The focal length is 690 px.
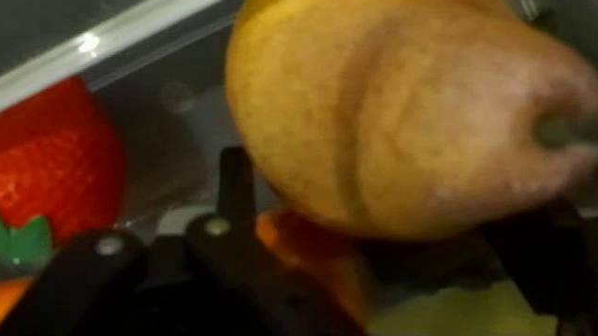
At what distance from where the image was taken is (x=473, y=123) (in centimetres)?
12.2

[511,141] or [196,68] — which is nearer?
[511,141]

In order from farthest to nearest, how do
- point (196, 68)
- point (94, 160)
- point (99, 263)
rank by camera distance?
1. point (196, 68)
2. point (94, 160)
3. point (99, 263)

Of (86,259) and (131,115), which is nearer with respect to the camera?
(86,259)

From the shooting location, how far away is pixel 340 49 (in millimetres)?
132

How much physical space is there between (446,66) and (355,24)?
0.067 ft

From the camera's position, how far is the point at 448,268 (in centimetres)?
18.9

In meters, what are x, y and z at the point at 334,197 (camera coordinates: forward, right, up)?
(0.139, 0.007, -0.006)

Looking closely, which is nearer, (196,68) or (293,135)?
(293,135)

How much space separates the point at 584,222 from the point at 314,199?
51 mm

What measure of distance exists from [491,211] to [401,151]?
0.071 ft

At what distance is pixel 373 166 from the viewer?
0.13 meters

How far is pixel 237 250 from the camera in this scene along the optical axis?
11.6cm

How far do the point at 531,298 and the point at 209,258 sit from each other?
0.234 feet

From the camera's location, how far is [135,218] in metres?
0.21

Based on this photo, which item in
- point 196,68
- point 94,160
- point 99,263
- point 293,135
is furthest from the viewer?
point 196,68

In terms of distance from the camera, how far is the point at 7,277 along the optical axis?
221mm

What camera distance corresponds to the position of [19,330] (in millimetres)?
94

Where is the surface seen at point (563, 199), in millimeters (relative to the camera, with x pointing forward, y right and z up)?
(142, 53, -6)

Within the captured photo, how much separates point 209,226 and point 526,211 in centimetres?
6.5

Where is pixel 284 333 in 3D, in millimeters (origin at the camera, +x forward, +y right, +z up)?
(90, -2, -21)

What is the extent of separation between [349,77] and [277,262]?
1.64 inches

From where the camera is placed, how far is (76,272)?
10.7 centimetres
